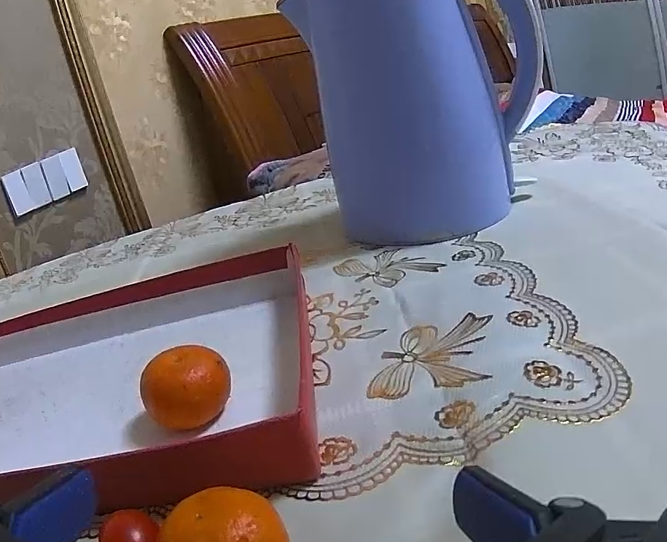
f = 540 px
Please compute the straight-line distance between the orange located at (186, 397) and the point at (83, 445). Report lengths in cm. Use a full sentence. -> The segment joining the orange located at (186, 397) and the point at (83, 445) has a length of 7.2 cm.
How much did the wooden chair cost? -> Can't tell from the photo.
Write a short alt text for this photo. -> A blue pitcher, a red-edged open box and some orange fruit sit on a table with a decorated cloth.
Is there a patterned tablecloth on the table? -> Yes, there is.
